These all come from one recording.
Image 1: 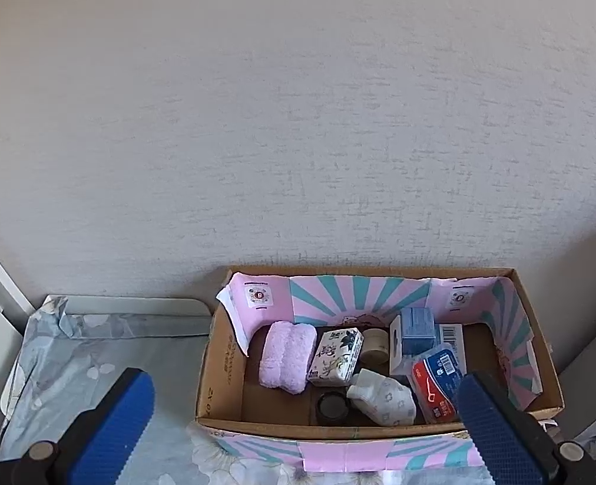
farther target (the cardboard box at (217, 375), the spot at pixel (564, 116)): the cardboard box at (217, 375)
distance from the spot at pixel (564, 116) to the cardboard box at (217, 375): 15.2 in
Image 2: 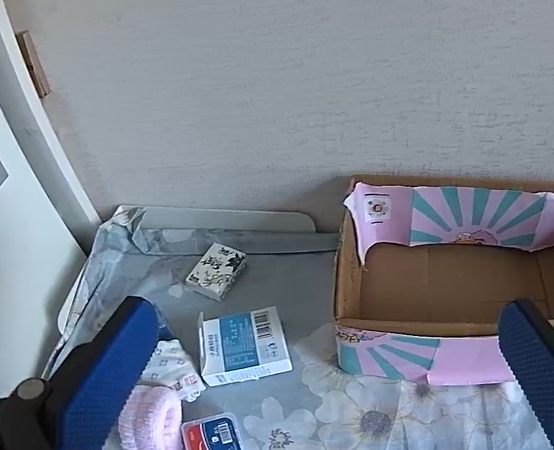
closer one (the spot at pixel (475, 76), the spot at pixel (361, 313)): the spot at pixel (475, 76)
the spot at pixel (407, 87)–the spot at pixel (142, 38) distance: 10.6 in
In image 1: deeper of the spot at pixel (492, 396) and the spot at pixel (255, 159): the spot at pixel (255, 159)
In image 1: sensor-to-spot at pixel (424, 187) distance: 11.4 in
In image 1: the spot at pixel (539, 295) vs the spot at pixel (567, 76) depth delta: 5.8 in
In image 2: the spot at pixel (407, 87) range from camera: 14.1 in
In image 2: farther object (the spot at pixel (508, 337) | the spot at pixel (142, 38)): the spot at pixel (142, 38)
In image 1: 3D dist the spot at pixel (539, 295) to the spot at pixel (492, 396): 14.2 in
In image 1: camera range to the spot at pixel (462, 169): 10.8 in
